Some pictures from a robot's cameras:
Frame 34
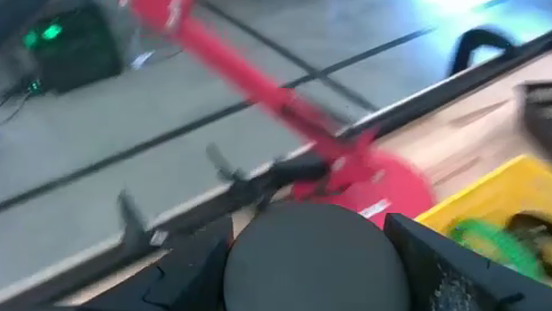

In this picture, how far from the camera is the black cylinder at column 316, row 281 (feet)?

0.3 ft

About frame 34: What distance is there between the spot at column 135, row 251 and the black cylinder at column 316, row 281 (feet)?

1.0 ft

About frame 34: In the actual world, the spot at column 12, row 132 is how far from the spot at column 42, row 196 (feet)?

2.4 ft

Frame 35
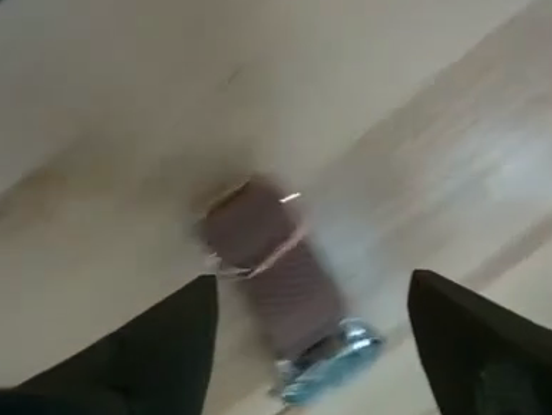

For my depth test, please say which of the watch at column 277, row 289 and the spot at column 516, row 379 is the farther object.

the watch at column 277, row 289

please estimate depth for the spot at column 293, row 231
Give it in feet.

0.4 ft

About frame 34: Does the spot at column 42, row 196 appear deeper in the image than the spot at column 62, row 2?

no

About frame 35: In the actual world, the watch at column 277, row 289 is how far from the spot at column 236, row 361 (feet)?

0.2 ft

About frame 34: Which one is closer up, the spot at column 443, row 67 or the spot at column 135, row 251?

the spot at column 135, row 251

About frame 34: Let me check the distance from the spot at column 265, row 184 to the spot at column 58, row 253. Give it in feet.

4.6 ft

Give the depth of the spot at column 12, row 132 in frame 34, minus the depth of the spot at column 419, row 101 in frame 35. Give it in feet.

6.7 ft

